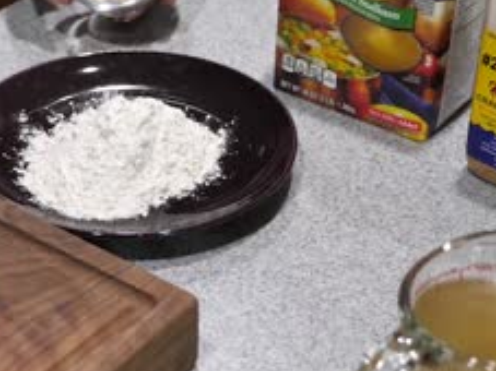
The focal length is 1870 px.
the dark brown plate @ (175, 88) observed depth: 123 centimetres
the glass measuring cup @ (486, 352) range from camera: 94 centimetres
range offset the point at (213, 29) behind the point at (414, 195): 18 centimetres
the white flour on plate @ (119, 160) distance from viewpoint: 117 centimetres
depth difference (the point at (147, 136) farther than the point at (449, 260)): 22 centimetres
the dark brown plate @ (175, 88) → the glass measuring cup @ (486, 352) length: 36 centimetres
